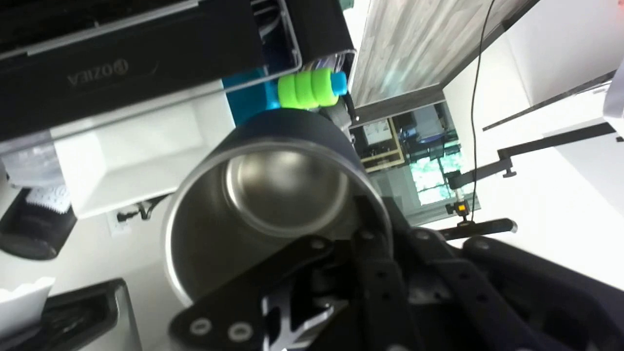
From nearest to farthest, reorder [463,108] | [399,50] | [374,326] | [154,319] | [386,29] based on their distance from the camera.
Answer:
[374,326] < [154,319] < [386,29] < [399,50] < [463,108]

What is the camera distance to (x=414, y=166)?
5192 mm

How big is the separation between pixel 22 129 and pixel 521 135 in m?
4.133

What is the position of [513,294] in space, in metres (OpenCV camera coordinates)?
(0.062, 0.036, 0.110)

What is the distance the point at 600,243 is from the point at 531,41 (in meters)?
1.813

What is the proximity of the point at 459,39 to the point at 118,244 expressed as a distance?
372.0 cm

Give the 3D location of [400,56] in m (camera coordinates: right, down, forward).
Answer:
(0.917, -1.242, 3.684)

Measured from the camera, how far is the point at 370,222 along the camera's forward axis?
0.460ft

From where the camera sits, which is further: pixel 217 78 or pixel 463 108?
pixel 463 108

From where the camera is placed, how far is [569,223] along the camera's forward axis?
129.62 inches

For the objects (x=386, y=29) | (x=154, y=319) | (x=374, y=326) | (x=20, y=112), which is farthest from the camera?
(x=386, y=29)

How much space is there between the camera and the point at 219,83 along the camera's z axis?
357 millimetres

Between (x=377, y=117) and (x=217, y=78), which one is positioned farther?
(x=377, y=117)

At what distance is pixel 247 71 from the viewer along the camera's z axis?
352 mm

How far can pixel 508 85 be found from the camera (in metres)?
3.579

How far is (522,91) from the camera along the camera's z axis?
11.092 feet

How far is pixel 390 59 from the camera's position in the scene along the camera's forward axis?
368.6 cm

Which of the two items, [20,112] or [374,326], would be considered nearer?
[374,326]

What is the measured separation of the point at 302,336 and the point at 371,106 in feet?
17.364

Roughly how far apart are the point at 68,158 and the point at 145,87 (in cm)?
10.3

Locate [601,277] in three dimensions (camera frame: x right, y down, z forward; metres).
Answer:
(2.467, 0.850, 3.051)

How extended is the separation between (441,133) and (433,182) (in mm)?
709

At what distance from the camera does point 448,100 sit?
5098mm
